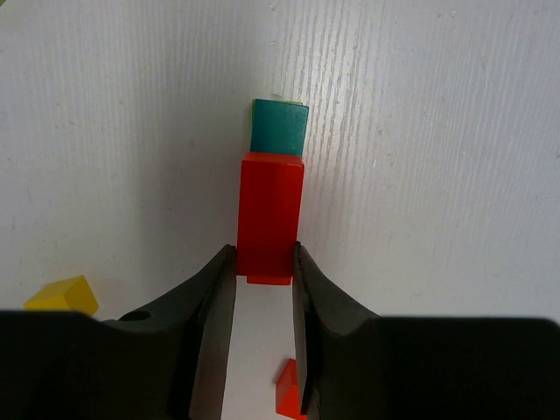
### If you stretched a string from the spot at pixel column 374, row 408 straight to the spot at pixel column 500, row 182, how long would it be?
0.217 metres

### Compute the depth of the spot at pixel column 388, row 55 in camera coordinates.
0.186 metres

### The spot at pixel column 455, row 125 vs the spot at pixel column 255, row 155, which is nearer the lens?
The spot at pixel column 255, row 155

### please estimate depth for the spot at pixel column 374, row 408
0.035 metres

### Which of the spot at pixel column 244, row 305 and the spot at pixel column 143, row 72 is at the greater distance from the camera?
The spot at pixel column 244, row 305

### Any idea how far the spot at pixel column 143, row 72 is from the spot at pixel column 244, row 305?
0.152 metres

